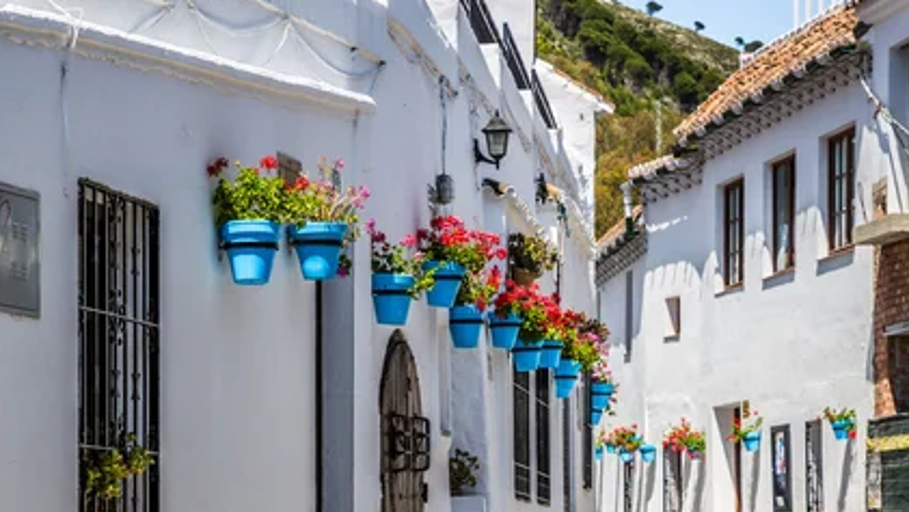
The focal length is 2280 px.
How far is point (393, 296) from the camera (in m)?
15.594
